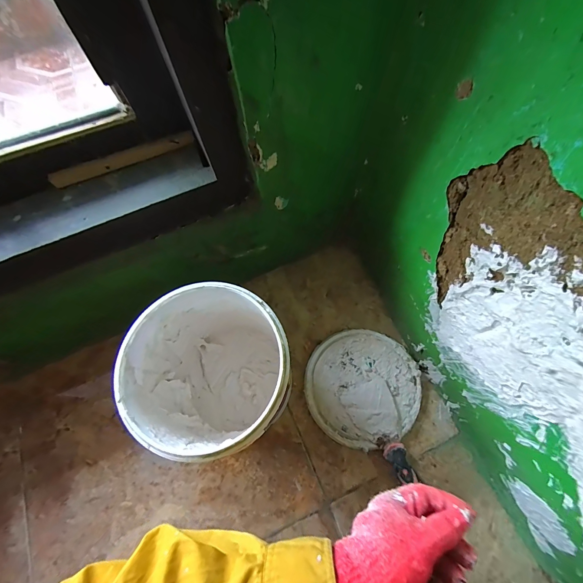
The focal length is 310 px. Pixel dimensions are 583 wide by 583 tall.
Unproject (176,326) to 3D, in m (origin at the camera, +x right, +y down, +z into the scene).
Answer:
(-0.155, 0.048, 0.416)

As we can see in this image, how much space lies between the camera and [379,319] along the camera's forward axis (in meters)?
0.534

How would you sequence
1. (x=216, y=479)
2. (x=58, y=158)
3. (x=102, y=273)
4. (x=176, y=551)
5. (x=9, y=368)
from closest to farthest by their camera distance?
(x=176, y=551), (x=58, y=158), (x=102, y=273), (x=216, y=479), (x=9, y=368)

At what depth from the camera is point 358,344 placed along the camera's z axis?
502 mm

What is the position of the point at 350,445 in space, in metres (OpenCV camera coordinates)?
(0.087, 0.227, 0.454)

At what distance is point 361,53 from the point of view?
28.8cm

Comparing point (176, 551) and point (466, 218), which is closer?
point (176, 551)

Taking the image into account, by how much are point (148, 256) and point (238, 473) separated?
33.9 cm

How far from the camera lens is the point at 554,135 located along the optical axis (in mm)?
205

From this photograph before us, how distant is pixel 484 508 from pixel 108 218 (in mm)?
620

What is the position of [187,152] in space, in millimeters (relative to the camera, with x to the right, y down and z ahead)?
(-128, -172, 380)

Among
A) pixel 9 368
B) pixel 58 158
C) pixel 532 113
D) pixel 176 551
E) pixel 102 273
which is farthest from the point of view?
pixel 9 368

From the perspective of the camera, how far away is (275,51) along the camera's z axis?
244 mm

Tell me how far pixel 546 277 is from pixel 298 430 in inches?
14.75

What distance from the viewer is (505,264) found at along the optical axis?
28.0 cm

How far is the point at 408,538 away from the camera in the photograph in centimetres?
25.1

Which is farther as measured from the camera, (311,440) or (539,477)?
(311,440)

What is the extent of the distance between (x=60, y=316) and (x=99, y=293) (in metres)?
0.069

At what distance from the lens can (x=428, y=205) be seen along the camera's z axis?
351 millimetres

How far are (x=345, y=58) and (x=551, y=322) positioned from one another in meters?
0.296

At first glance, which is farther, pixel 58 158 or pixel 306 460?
pixel 306 460

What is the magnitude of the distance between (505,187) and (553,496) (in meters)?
0.345

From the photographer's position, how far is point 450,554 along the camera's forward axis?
10.43 inches
